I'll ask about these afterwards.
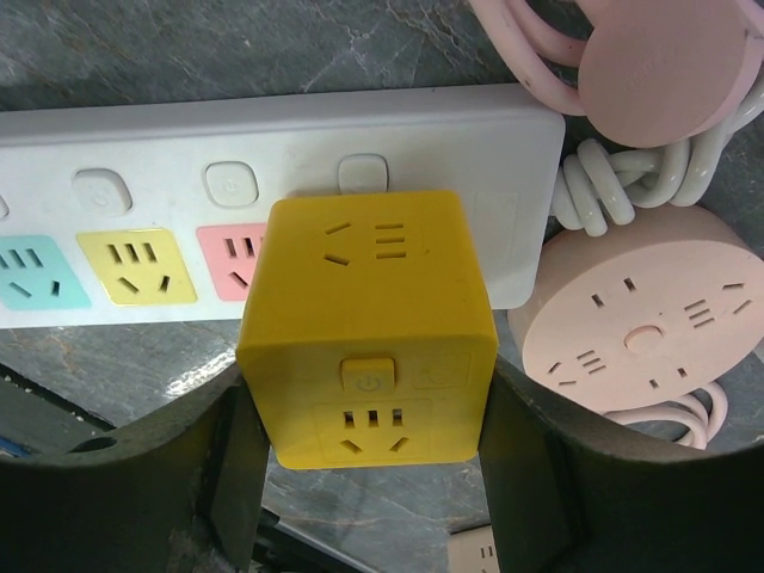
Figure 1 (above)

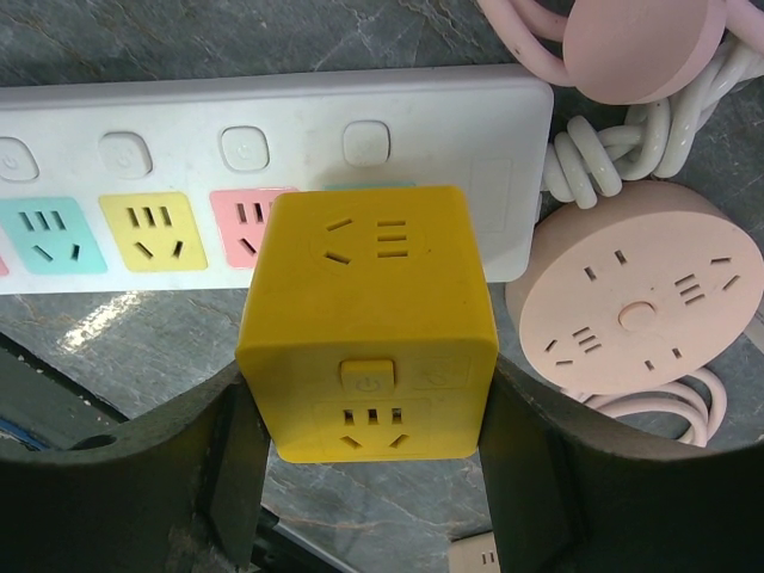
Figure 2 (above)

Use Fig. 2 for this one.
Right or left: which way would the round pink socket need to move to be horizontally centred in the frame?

left

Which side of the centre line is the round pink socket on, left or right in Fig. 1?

right

